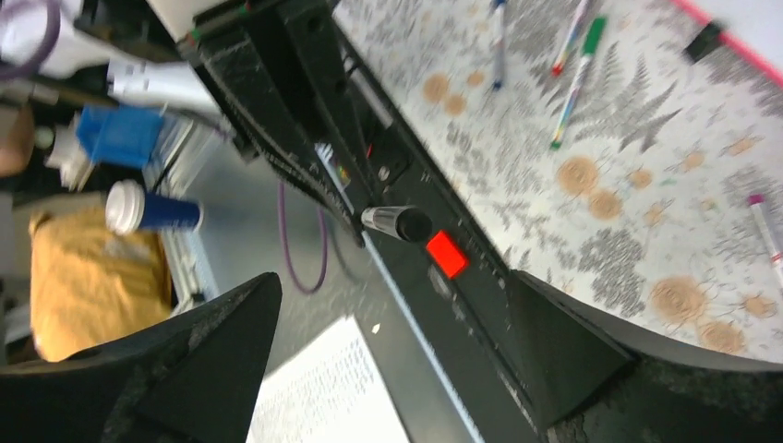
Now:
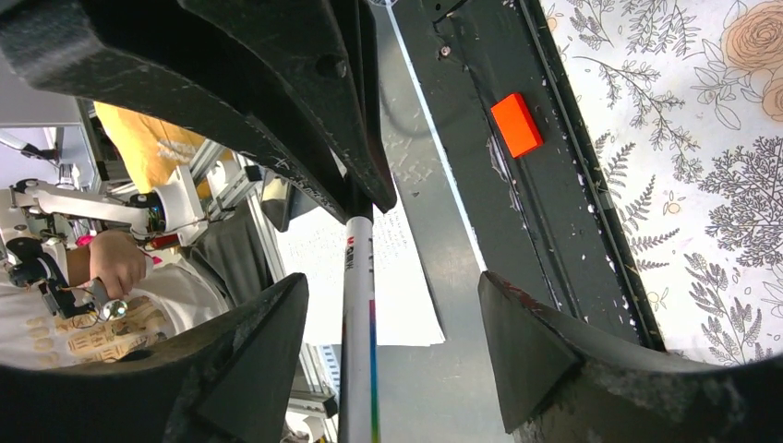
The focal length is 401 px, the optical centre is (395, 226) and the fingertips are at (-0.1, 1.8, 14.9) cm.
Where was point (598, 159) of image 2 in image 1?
[509, 266]
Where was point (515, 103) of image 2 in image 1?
[443, 238]
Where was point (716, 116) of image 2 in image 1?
[570, 223]
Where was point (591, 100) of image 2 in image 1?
[493, 228]
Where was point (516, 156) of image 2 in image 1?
[451, 276]
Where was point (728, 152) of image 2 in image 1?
[585, 243]
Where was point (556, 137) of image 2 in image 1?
[476, 259]
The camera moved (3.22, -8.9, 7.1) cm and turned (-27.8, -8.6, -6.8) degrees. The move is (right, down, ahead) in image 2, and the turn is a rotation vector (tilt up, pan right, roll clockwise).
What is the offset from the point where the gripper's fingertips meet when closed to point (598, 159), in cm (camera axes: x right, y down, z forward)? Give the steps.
In image 1: (509, 266)
Lens distortion: small
With the camera's turn undone = (509, 266) rotated by (27.8, 8.6, 6.8) degrees = (595, 79)
Shift in y = 79 - 159 = -80 px
Pixels from centre = 79 - 226 = -147 px
Depth = (focal length * move down - pixels from centre * move ahead) / shift = (401 * (-8.9) - (-147) * 7.1) / (-80) = (-3568.9 - (-1043.7)) / (-80) = -2525.2 / (-80) = 31.6 cm
Right of the camera: about 16.2 cm
Down from the camera: about -5.3 cm
Offset = (right, down, depth) - fingertips = (16.2, -5.3, 31.6) - (-0.1, 1.8, 14.9) = (16.3, -7.1, 16.7) cm
Between the fingers? no
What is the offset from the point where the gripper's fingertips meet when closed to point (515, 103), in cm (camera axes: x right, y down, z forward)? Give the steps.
In image 1: (443, 238)
Lens distortion: small
With the camera's turn undone = (443, 238) rotated by (27.8, 8.6, 6.8) degrees = (527, 38)
Shift in y = 38 - 103 = -65 px
Pixels from centre = 38 - 226 = -188 px
Depth = (focal length * move down - pixels from centre * move ahead) / shift = (401 * (-8.9) - (-188) * 7.1) / (-65) = (-3568.9 - (-1334.8)) / (-65) = -2234.1 / (-65) = 34.4 cm
Right of the camera = (x - centre x) * depth / focal length = (515 - 395) * 34.4 / 401 = 10.3 cm
Down from the camera = (y - centre y) * depth / focal length = (103 - 226) * 34.4 / 401 = -10.6 cm
Offset = (right, down, depth) - fingertips = (10.3, -10.6, 34.4) - (-0.1, 1.8, 14.9) = (10.4, -12.4, 19.5) cm
Between the fingers? no
